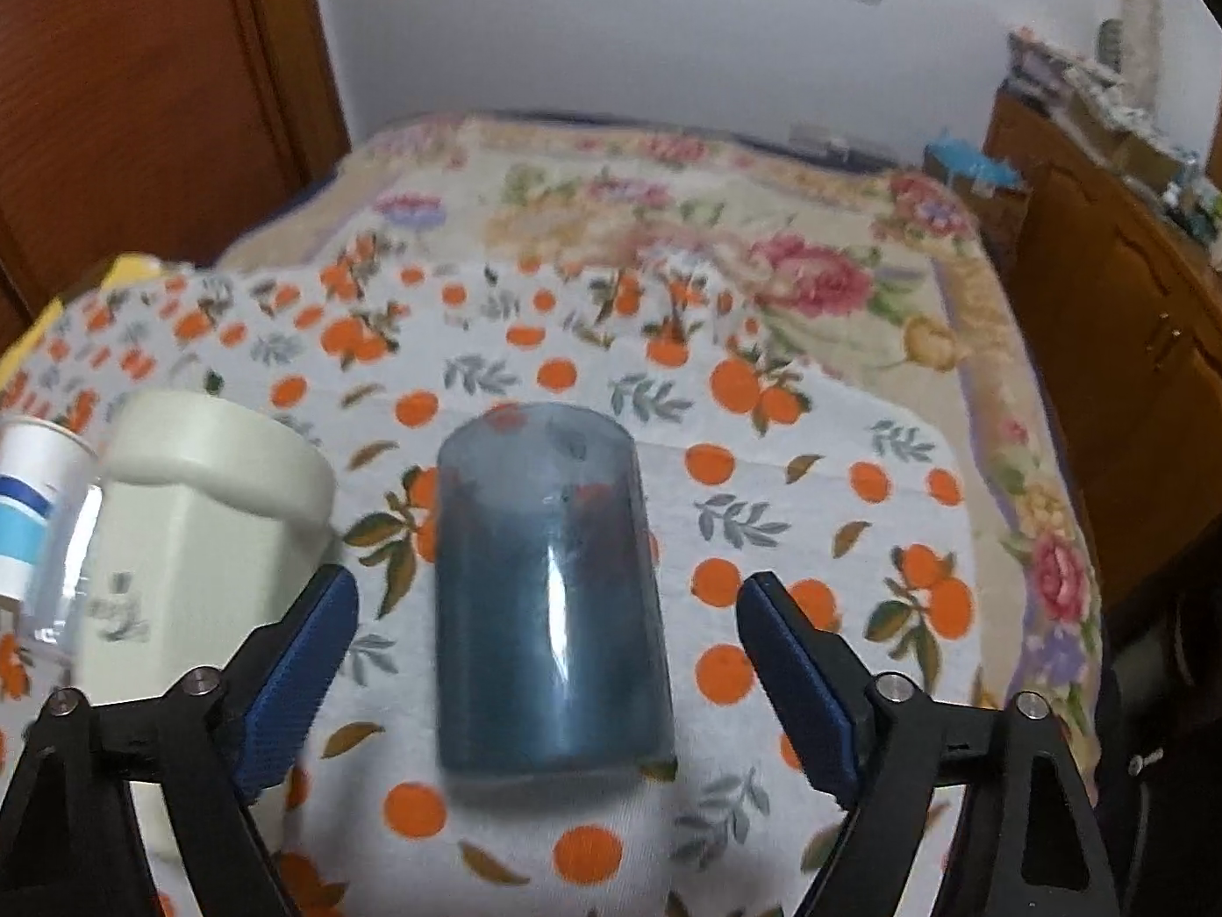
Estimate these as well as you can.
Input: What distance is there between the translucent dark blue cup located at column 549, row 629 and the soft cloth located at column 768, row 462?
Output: about 13.6 cm
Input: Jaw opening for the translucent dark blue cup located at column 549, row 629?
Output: about 5.7 cm
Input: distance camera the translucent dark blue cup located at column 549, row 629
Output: about 11.8 cm
